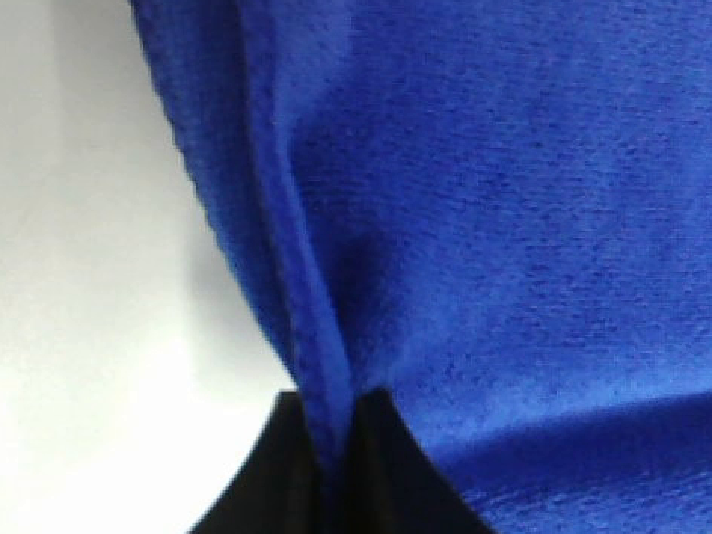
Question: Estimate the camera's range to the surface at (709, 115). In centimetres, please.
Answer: 14.2 centimetres

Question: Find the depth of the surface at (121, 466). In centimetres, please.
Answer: 15.7 centimetres

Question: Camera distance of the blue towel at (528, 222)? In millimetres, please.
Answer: 133 millimetres

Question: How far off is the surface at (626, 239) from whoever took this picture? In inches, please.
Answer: 5.7 inches

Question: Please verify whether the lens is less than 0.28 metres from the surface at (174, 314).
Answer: Yep

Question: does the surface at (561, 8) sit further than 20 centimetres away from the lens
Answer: Nope

